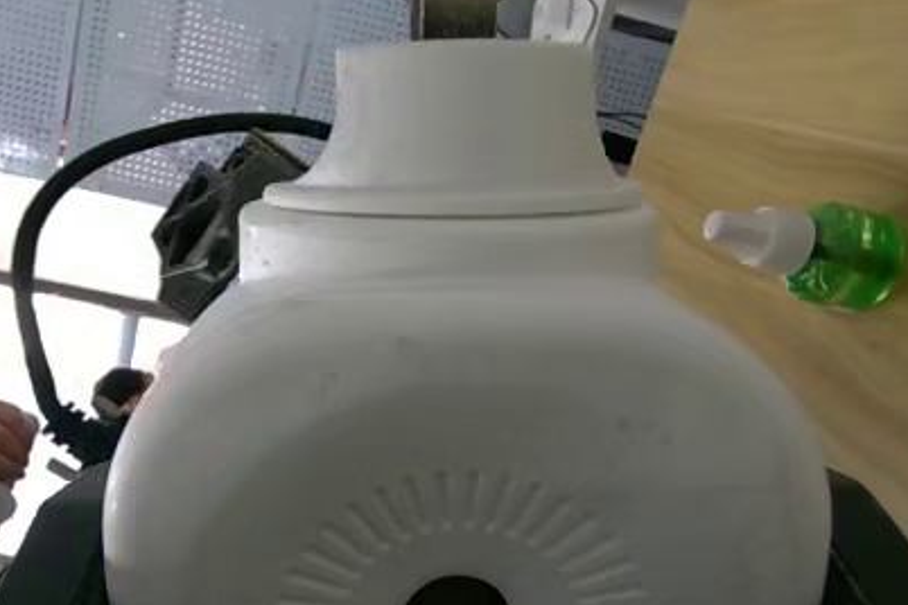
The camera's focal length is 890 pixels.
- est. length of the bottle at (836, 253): 0.071 m
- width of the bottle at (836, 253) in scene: 0.040 m
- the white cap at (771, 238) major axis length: 0.047 m
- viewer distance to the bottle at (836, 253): 0.389 m
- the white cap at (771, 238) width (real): 0.026 m
